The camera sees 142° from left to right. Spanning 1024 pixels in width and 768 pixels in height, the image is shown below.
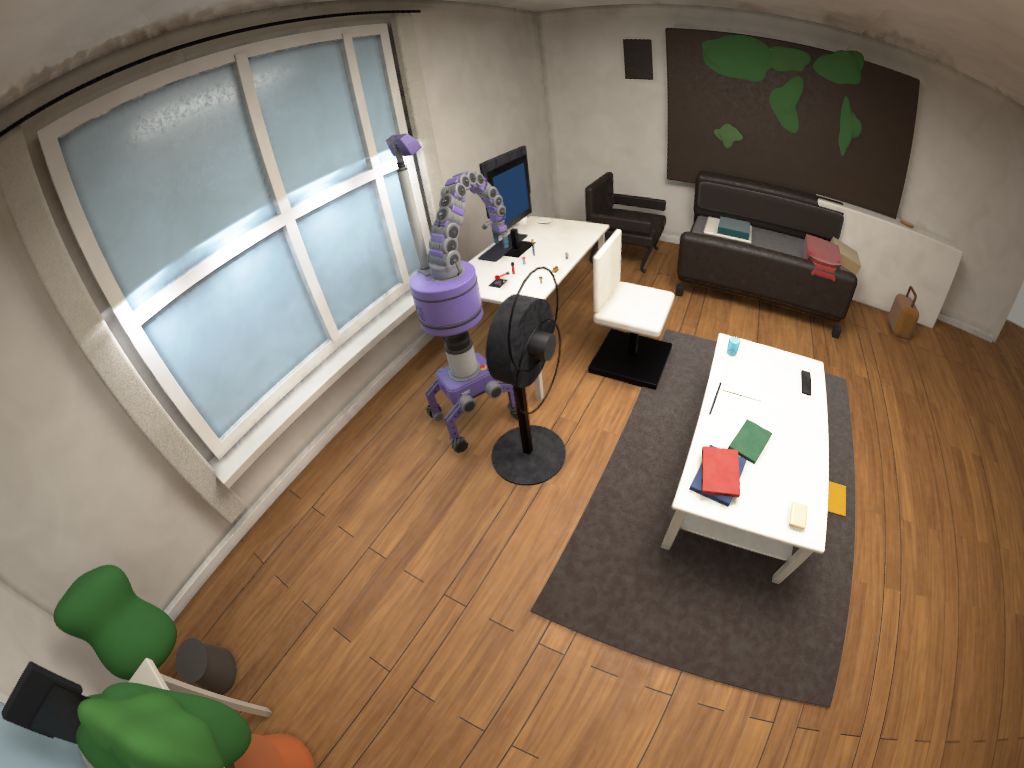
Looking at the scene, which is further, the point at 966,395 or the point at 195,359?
the point at 966,395

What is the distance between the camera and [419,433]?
263.7 cm

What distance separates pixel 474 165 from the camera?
10.788ft

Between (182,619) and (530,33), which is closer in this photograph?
(182,619)

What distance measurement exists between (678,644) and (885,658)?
117.9cm

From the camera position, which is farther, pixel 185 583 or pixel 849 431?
pixel 849 431

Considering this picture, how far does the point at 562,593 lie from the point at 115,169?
2817mm

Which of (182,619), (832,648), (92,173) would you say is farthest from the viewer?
(182,619)

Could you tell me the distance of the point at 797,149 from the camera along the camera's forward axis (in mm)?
2820

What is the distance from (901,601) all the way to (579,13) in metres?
5.467

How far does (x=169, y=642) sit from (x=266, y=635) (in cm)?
61.3

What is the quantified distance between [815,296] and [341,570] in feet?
12.813

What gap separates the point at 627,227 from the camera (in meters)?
3.523

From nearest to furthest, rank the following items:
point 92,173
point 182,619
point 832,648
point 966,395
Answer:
1. point 92,173
2. point 832,648
3. point 182,619
4. point 966,395

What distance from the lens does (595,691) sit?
1.402 metres

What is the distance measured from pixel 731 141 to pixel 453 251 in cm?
319.7

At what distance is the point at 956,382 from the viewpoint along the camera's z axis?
2209 millimetres

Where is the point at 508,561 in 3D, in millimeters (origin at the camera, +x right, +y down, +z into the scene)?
(-17, 882, 1930)

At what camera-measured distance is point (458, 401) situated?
234.8cm

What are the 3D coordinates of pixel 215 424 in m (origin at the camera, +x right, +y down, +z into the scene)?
(-1.626, 0.222, 1.860)

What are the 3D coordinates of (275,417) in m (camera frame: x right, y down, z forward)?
(-1.356, 0.192, 2.104)

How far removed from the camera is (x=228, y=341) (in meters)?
1.834

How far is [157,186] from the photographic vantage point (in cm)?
123.0
